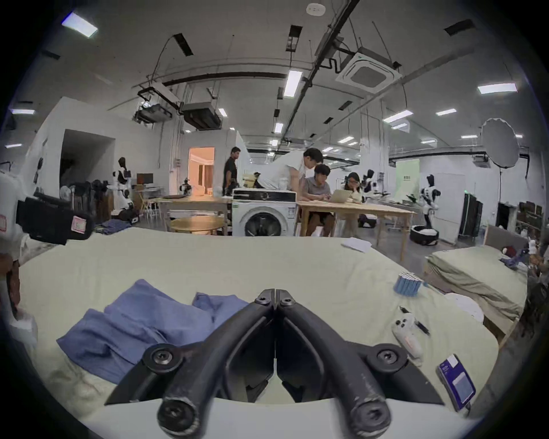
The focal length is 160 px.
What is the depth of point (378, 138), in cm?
528.1
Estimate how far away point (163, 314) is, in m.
0.296
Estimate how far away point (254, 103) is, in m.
6.702
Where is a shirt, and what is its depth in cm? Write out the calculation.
Location: (277, 169)
Edges: (260, 185), (303, 160)
Size in the image = √((303 − 260)² + (185 − 160)²) = 50 px
Physical size ≈ 60.6 cm
Depth = focal length × physical size / size in the image = 160 × 60.6 / 50 = 193.9 cm
